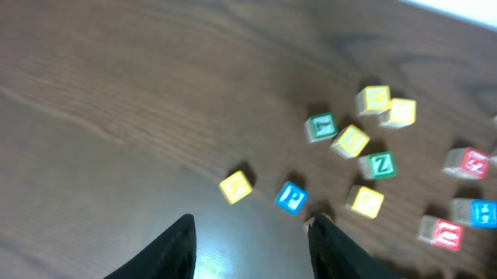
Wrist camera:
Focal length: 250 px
<question>For someone behind the camera facing the same way, is the block seen at <377, 163> on their right-hand side?</question>
<answer>Yes</answer>
<question>If a cloth were dragged sideways across the view toward the right, which would be the final one it met, the block seen at <377, 163> or the yellow-faced cube seen at <235, 186>?</question>
<answer>The block</answer>
